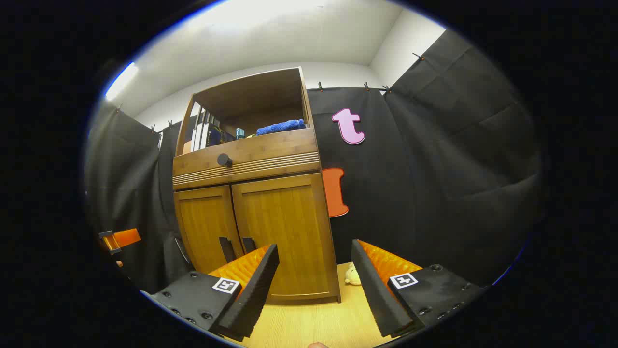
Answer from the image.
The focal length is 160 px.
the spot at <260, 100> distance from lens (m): 0.772
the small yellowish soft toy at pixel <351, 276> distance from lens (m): 0.591
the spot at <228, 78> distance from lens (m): 1.530
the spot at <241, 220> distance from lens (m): 0.421
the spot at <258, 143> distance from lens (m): 0.462
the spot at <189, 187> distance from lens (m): 0.418
